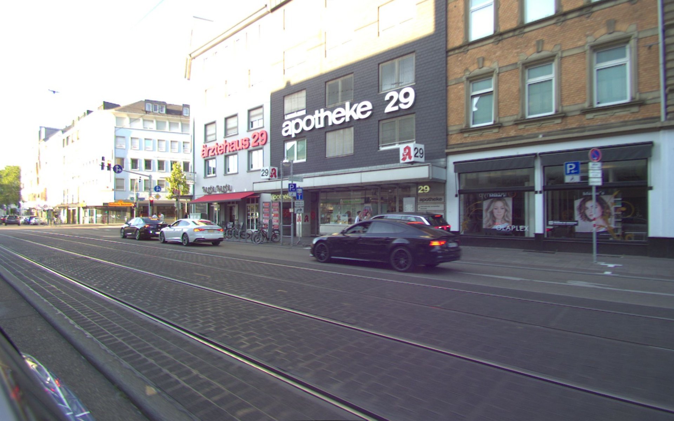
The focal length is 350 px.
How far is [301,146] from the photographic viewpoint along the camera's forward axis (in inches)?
911

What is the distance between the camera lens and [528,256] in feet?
41.9

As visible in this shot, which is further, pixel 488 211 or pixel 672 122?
pixel 488 211

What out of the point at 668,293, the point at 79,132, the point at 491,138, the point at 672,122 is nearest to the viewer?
the point at 668,293

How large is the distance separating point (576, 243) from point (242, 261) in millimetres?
12095

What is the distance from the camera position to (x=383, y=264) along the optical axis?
9691 millimetres

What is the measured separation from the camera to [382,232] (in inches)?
454

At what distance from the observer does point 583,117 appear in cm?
1301

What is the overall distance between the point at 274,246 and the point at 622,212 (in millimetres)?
15204

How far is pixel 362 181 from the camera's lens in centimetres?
1766

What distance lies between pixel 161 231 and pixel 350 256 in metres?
13.4

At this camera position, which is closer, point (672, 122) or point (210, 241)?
point (672, 122)

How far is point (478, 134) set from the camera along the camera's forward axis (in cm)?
1553

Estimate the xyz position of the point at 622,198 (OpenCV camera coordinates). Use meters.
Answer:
(11.06, -0.40, 13.34)

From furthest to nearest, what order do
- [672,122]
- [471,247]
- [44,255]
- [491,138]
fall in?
1. [491,138]
2. [44,255]
3. [672,122]
4. [471,247]

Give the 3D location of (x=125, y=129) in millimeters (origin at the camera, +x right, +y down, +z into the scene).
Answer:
(-30863, -11649, 52461)

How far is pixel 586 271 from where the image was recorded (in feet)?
31.6

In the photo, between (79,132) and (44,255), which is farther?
(79,132)

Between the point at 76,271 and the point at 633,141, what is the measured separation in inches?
691

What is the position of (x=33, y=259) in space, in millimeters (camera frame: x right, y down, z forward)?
(-9955, 1620, 11705)

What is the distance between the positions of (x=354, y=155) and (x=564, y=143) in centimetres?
1006

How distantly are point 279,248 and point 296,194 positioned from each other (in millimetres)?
2843

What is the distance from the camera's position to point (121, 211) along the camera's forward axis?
205ft
